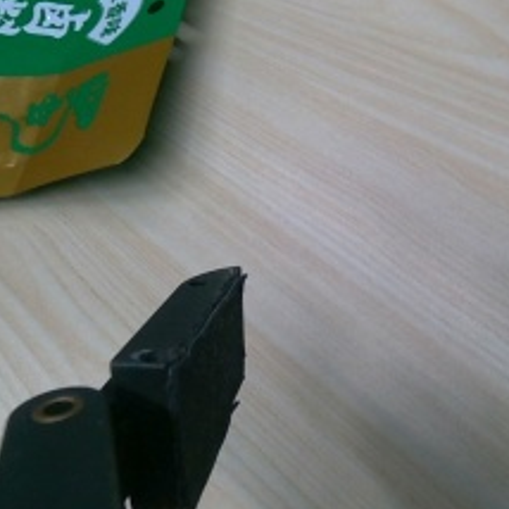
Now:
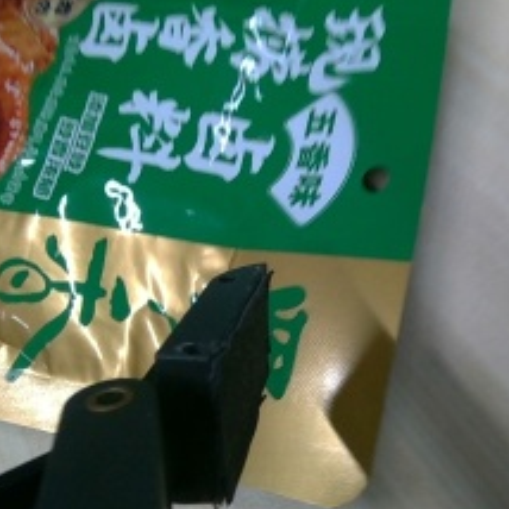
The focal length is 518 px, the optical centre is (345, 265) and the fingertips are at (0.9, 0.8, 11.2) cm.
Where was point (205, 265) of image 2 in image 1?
[40, 87]
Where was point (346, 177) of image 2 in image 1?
[136, 12]
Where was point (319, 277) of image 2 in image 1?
[118, 64]
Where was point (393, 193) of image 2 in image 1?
[167, 10]
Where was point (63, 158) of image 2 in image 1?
out of view
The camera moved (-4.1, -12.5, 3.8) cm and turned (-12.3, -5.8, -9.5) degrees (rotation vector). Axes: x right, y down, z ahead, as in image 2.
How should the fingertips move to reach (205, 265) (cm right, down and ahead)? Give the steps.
In image 1: (40, 87)
Lens distortion: small
With the camera's turn undone = (40, 87) rotated by (12.3, 5.8, 9.5) degrees = (121, -84)
Shift in y = -84 − 265 = -349 px
Pixels from centre = -84 − 265 = -349 px
Depth = (focal length × move down − pixels from centre × move ahead) / shift = (518 × (-12.5) − (-349) × 3.8) / (-349) = (-6475 − (-1326.2)) / (-349) = -5148.8 / (-349) = 14.8 cm
Right of the camera = (x − centre x) × depth / focal length = (205 − 345) × 14.8 / 518 = -4.0 cm
Down from the camera = (y − centre y) × depth / focal length = (265 − 265) × 14.8 / 518 = 0.0 cm
From the fingertips = (right, down, depth) − fingertips = (-4.0, 0.0, 14.8) − (0.9, 0.8, 11.2) = (-4.9, -0.8, 3.6) cm
Between the fingers? no
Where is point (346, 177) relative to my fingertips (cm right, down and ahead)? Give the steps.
In image 1: (136, 12)
Lens distortion: small
With the camera's turn undone = (136, 12) rotated by (12.3, 5.8, 9.5) degrees = (227, -164)
Shift in y = -164 − 177 = -341 px
Pixels from centre = -164 − 265 = -429 px
Depth = (focal length × move down − pixels from centre × move ahead) / shift = (518 × (-12.5) − (-429) × 3.8) / (-341) = (-6475 − (-1630.2)) / (-341) = -4844.8 / (-341) = 14.2 cm
Right of the camera = (x − centre x) × depth / focal length = (346 − 345) × 14.2 / 518 = 0.0 cm
Down from the camera = (y − centre y) × depth / focal length = (177 − 265) × 14.2 / 518 = -2.4 cm
From the fingertips = (right, down, depth) − fingertips = (0.0, -2.4, 14.2) − (0.9, 0.8, 11.2) = (-0.9, -3.2, 3.0) cm
Between the fingers? no
